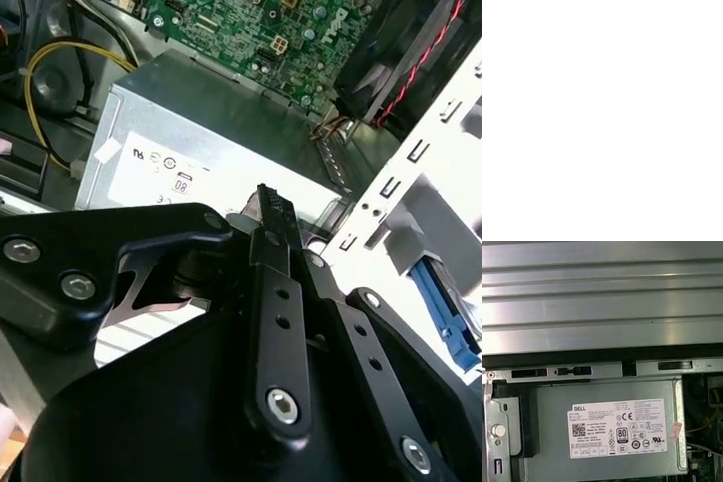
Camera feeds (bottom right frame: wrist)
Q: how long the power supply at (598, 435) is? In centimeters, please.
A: 11.4 cm.
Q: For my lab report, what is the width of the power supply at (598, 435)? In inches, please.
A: 3.0 in.
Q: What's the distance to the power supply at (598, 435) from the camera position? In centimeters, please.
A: 22.4 cm.
